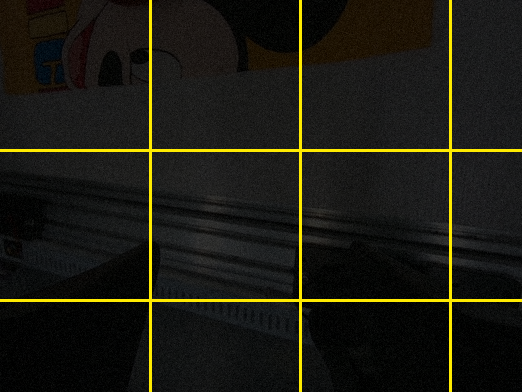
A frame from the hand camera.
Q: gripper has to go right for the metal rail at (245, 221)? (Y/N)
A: N.
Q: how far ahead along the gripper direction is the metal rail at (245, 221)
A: 5.3 inches.
